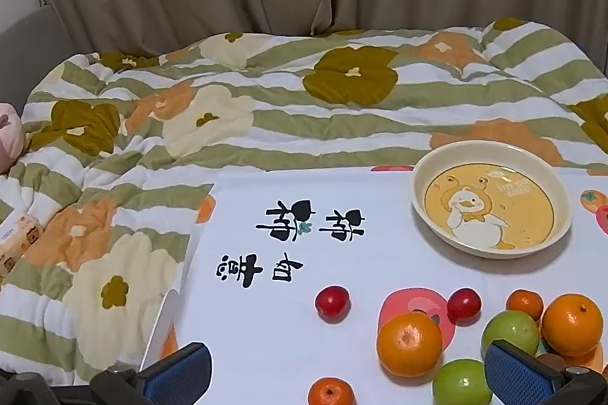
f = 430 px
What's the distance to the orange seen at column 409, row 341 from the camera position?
13.8 in
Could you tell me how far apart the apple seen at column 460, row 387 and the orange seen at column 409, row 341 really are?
2.3 in
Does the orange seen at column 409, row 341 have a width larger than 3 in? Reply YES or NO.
NO
